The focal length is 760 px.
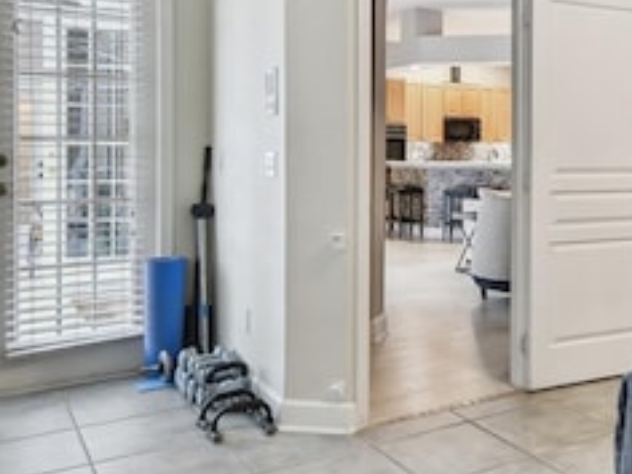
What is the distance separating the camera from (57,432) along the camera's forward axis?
371cm

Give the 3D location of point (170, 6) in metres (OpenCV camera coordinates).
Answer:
(-0.74, -1.26, 4.33)

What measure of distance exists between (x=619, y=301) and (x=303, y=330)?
169 cm

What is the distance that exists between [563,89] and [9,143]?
108 inches

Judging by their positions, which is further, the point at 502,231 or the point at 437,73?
the point at 437,73

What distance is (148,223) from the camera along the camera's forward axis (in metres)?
4.46

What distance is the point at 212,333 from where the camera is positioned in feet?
14.8

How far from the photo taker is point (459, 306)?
5846mm

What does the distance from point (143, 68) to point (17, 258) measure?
1.13 metres

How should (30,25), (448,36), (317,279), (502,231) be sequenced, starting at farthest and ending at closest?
(448,36) > (502,231) > (30,25) > (317,279)

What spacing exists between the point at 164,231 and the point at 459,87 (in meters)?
8.86

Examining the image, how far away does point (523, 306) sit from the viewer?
12.2 ft

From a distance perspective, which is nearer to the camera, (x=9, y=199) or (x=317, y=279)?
(x=317, y=279)

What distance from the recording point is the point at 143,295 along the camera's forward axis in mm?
4452

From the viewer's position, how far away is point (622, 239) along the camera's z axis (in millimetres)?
3797

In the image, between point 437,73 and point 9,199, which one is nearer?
point 9,199

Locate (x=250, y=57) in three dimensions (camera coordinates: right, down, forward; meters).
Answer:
(-0.28, -0.87, 3.79)

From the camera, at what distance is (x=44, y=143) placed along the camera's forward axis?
4.26 meters

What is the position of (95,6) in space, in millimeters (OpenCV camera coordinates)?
(-1082, -1211, 4254)

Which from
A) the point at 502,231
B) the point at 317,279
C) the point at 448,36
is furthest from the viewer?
the point at 448,36

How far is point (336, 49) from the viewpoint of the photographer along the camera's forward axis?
3260 millimetres

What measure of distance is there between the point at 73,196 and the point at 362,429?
6.49 feet

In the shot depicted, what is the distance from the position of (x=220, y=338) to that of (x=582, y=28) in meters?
2.56
